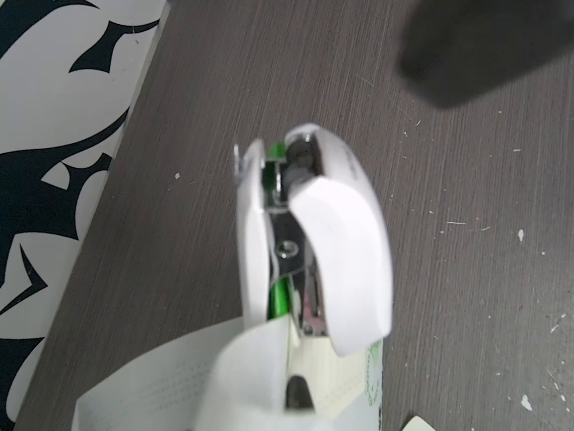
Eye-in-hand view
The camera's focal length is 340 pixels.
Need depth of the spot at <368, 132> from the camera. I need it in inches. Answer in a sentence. The z-distance from the camera to the spot at <368, 132> is 15.3 inches.
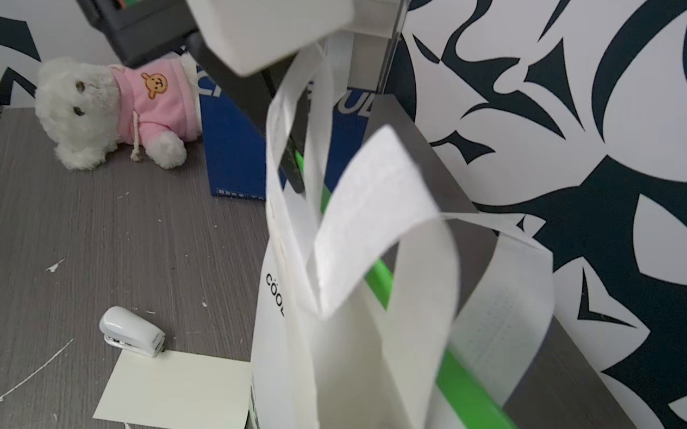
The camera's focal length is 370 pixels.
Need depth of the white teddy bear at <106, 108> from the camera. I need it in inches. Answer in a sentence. The z-distance from the camera to the white teddy bear at <106, 108> is 19.2 inches.
